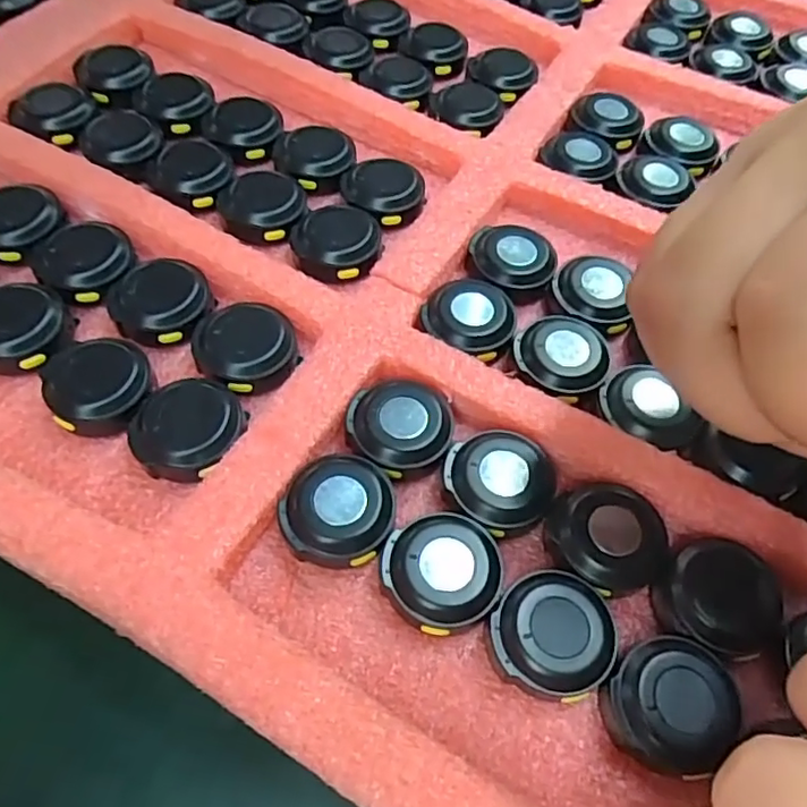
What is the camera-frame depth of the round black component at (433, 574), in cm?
17.1
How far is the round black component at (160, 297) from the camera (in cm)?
21.0
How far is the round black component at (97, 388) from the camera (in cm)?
19.2
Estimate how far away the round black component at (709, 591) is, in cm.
17.1
